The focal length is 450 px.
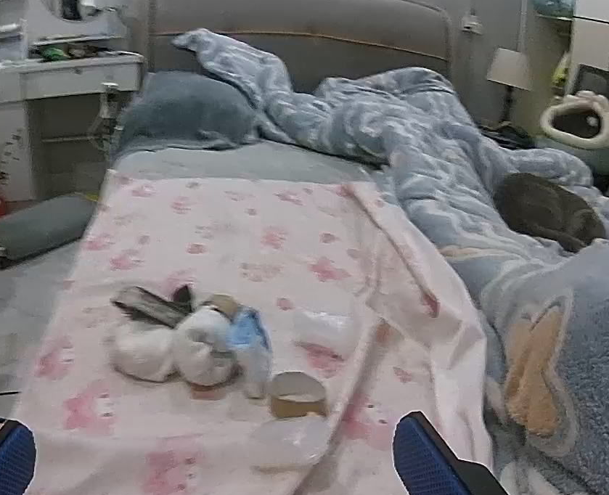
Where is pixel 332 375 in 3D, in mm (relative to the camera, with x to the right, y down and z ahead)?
(28, 118, 405)

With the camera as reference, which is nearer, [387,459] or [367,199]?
[387,459]

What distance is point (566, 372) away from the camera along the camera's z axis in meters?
0.230

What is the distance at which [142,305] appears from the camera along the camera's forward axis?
37.9cm

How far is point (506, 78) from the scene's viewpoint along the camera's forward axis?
2224 mm

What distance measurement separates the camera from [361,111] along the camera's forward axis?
112.5 centimetres

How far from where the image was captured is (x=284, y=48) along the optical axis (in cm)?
183.2

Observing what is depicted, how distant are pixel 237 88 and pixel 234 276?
3.243 ft

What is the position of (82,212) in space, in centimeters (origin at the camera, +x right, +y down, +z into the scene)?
(-84.2, -14.9, 156.0)

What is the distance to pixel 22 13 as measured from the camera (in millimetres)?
1525

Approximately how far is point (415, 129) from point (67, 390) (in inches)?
33.15

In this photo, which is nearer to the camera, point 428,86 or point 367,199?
point 367,199

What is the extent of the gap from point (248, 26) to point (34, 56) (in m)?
0.971

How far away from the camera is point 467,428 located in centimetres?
32.7

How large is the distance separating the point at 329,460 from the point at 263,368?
0.100 m

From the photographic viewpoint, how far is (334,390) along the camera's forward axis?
14.46 inches

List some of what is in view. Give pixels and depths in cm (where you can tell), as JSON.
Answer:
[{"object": "blue-and-white packet", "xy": [251, 342], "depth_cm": 35.7}, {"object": "dark wrapper", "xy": [153, 306], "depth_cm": 38.5}, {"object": "brown tape roll", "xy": [296, 395], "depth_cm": 33.8}, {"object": "rumpled blue duvet", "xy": [541, 237]}]

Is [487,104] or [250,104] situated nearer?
[250,104]
